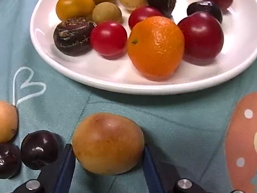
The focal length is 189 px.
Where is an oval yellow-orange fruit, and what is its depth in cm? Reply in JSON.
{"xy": [108, 143], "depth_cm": 10.0}
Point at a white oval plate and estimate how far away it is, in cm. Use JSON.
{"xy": [247, 54], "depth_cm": 11.3}
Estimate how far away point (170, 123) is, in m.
0.134
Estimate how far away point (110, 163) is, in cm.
10.1
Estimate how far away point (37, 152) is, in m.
0.125
